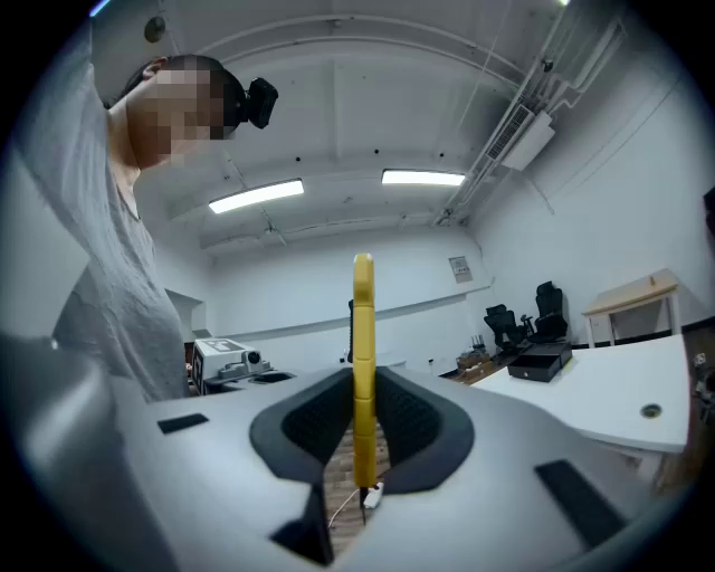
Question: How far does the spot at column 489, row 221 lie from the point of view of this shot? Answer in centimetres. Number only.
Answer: 279.8

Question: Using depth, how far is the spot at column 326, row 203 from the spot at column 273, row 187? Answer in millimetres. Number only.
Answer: 1119

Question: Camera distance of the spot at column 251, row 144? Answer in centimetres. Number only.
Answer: 147.8

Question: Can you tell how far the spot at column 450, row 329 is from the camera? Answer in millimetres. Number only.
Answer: 2896

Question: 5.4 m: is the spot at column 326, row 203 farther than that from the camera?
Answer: Nope.

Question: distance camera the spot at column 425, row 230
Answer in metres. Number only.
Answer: 3.353

